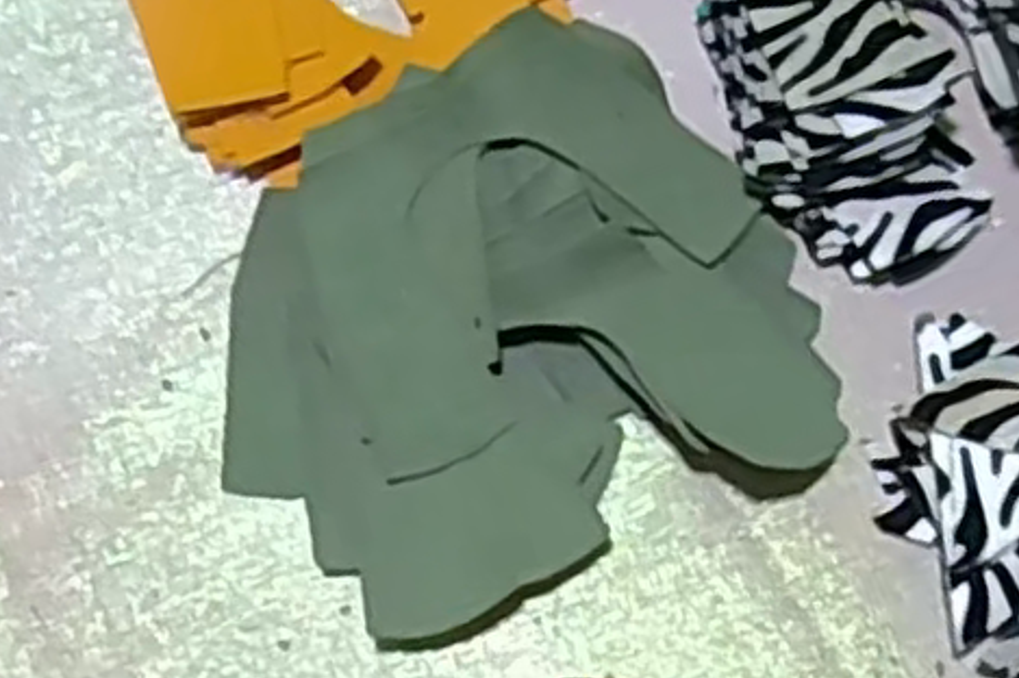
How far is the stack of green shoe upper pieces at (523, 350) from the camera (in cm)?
52.9
